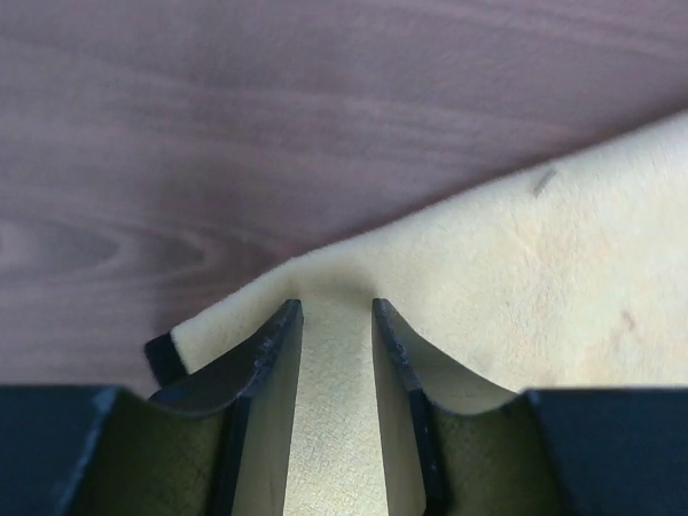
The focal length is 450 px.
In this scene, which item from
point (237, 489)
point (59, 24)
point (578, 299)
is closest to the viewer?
point (237, 489)

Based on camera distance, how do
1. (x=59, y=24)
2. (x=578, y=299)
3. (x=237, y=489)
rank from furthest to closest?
(x=578, y=299)
(x=59, y=24)
(x=237, y=489)

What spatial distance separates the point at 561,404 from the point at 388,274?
125 millimetres

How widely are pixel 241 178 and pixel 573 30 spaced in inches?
5.21

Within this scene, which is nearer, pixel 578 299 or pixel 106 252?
pixel 106 252

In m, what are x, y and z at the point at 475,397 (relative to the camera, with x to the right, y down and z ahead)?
(0.021, 0.022, 0.071)

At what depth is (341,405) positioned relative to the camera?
161 mm

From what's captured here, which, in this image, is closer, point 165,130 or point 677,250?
point 165,130

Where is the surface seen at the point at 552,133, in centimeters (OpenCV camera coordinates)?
(7.7, -4.6, 16.5)

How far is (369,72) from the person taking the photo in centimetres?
15.2

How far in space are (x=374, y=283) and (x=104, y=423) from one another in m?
0.129

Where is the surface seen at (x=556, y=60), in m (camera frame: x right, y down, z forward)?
(0.078, -0.073, 0.162)

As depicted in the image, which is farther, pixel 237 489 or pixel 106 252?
pixel 106 252

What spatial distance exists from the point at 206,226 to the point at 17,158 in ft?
0.202

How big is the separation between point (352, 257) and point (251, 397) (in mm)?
90

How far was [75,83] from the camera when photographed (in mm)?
138

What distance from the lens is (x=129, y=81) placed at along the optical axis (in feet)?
0.462

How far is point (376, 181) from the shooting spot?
0.515 ft

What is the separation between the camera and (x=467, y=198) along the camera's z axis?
0.529ft

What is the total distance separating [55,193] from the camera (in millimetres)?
141

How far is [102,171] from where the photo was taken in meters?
0.143

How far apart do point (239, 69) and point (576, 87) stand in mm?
123

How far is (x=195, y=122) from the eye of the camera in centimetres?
14.5
